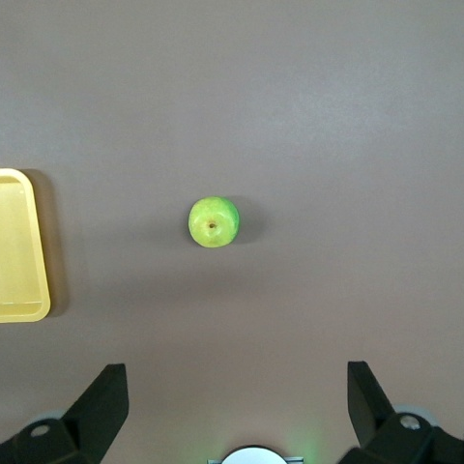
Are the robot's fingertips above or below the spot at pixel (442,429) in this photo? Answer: above
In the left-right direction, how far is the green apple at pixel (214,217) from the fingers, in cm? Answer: left 5.9
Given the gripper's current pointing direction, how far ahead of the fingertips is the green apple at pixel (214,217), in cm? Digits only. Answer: 41.7
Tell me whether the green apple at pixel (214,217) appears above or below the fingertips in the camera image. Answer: above
